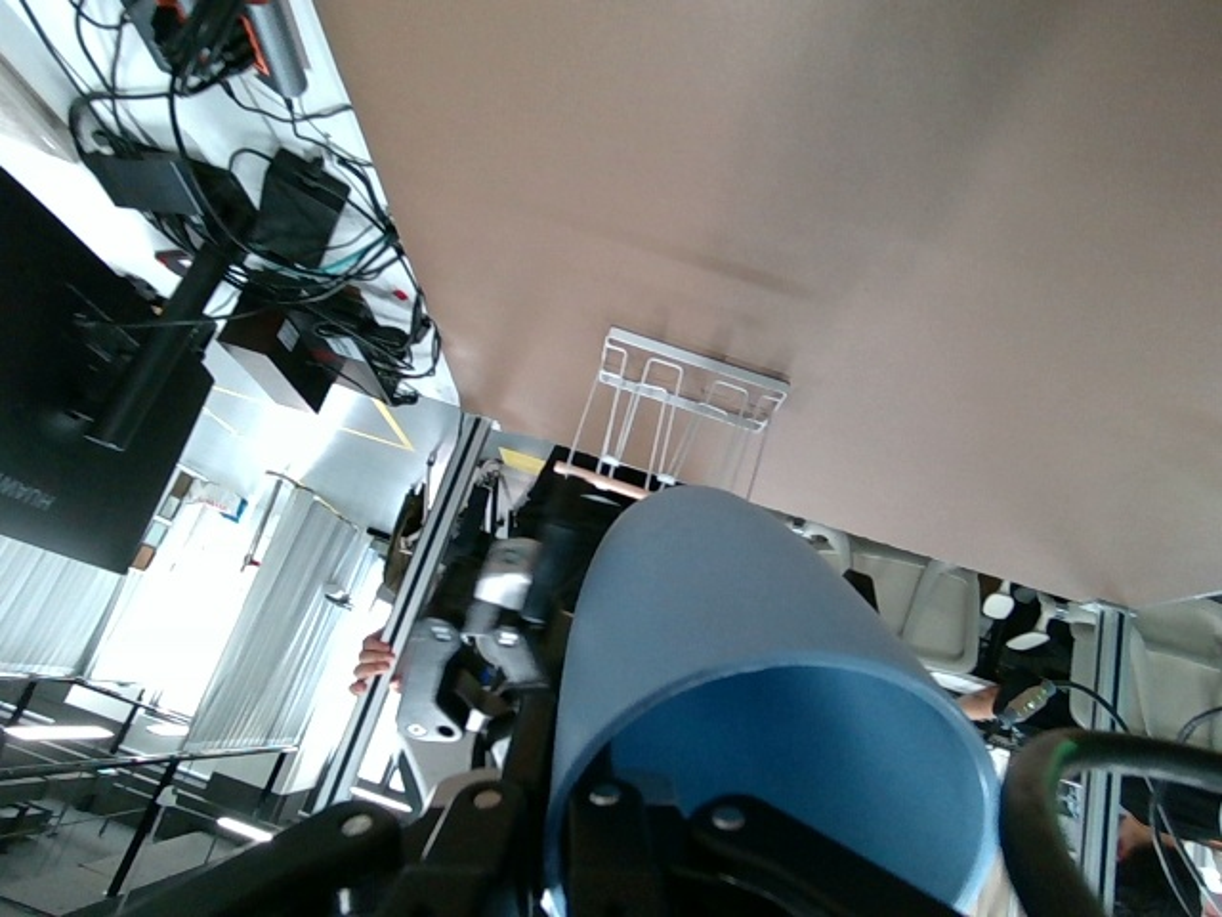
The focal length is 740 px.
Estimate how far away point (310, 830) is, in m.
0.108
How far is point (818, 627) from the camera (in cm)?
12.5
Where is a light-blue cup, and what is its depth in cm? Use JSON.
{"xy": [732, 669], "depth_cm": 11.5}
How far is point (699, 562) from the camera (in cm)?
15.8
